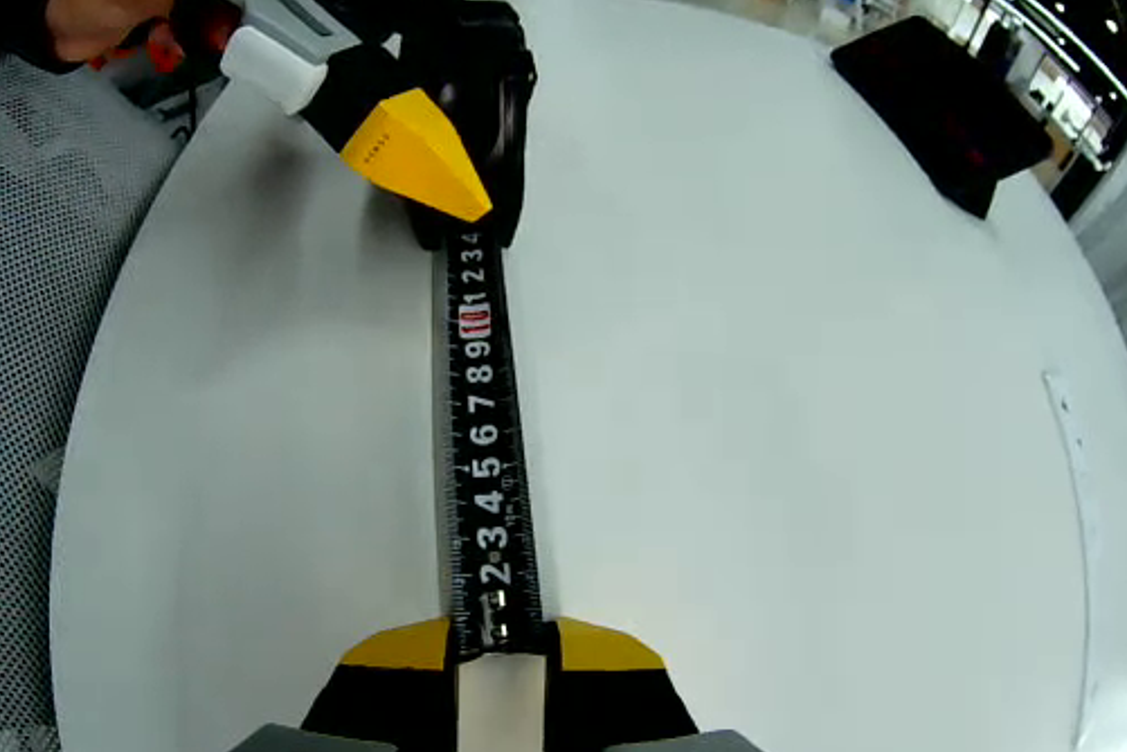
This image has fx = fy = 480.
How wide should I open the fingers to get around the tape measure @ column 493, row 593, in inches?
0.8 inches.
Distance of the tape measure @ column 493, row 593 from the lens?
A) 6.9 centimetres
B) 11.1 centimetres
B
